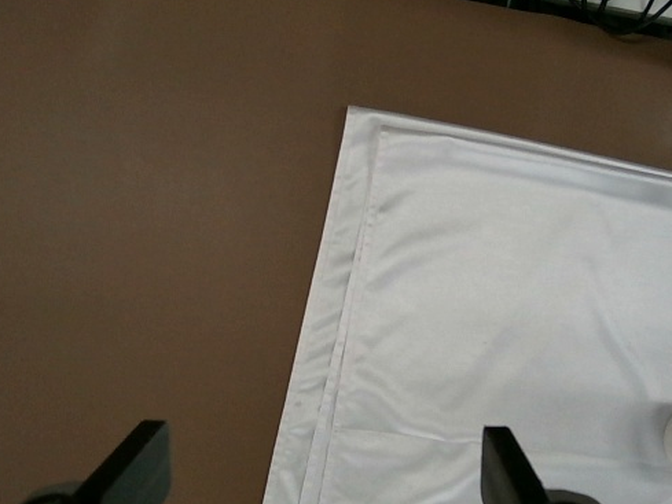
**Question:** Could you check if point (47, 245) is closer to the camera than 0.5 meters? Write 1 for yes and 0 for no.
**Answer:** 0

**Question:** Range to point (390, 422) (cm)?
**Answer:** 62.0 centimeters

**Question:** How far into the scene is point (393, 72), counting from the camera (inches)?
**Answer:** 24.6 inches

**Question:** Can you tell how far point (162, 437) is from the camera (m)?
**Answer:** 0.150 meters

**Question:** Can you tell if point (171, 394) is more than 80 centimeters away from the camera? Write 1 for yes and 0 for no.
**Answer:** 0

